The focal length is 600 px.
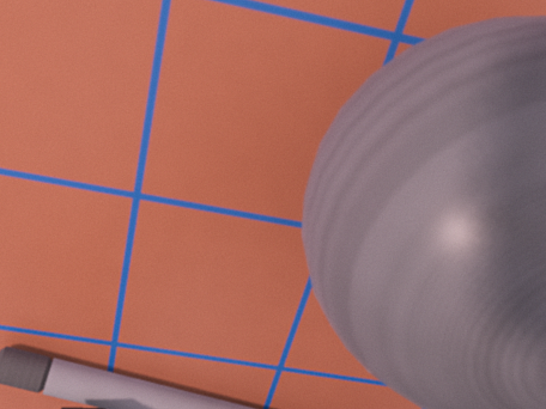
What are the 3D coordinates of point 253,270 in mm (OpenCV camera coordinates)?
(-4, 14, 125)

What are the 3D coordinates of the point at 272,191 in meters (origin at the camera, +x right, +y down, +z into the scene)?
(0.000, -0.002, 0.116)

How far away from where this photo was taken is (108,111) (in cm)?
10.6

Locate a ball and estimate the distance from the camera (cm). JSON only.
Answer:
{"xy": [498, 224], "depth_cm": 6.3}

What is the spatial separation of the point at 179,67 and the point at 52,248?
0.045m

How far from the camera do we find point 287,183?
11.5cm

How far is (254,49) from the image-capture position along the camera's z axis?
103 mm

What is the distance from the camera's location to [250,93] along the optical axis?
0.106 m

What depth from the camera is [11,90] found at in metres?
0.102

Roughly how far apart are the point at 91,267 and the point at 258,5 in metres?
0.061

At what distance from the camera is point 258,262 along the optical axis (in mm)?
124

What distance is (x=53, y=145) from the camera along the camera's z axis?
0.108 meters

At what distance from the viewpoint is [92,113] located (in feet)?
0.346
